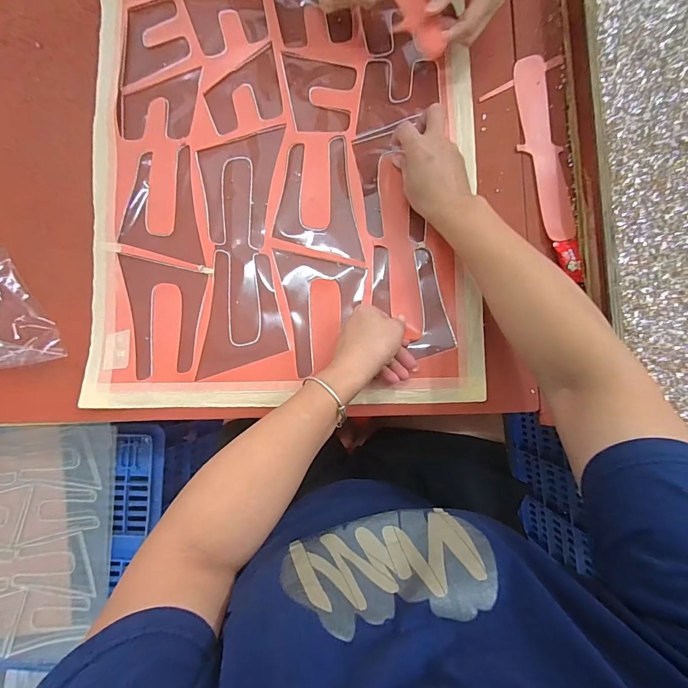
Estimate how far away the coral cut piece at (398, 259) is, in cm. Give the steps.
Endpoints: (385, 155), (409, 341)
True size ≈ 22.4 cm
Size in pixels = √((409 - 385)² + (341 - 155)²) = 188 px
Focal length ≈ 370 px
Depth = focal length × true size / size in pixels = 370 × 22.4 / 188 = 44.1 cm
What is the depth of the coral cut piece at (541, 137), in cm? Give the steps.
Endpoints: (529, 55), (553, 242)
True size ≈ 22.6 cm
Size in pixels = √((553 - 529)² + (242 - 55)²) = 189 px
Depth = focal length × true size / size in pixels = 370 × 22.6 / 189 = 44.2 cm
